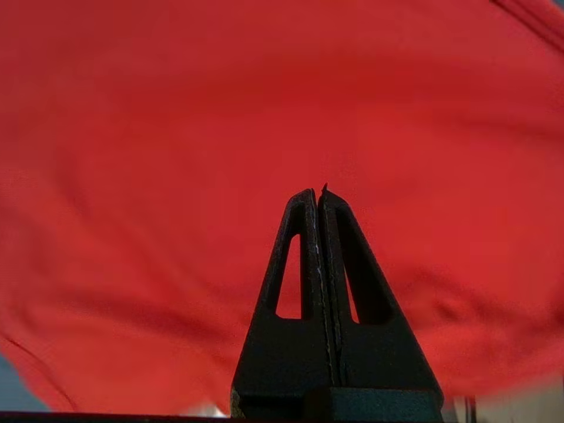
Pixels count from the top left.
- How far off is the surface at column 517, row 126 from whoever took this picture? In millimeters, please. Just the number.
= 237
- What's the depth of the surface at column 349, row 332 in this frame? In millimeters, please. Just the number.
= 82
- Work out how far the surface at column 70, row 282 is from the camera's viewpoint. In millimeters, please. Just the number.
= 207
- For the surface at column 276, row 205 and the surface at column 542, row 264, whose distance to the camera is larger?
= surface at column 542, row 264
- How far does the surface at column 534, row 265 lie from the point of view of this shot? In millimeters, please. Just the number.
= 255
- is the surface at column 481, row 57 closer than 500mm to the camera
(Y/N)
= Y
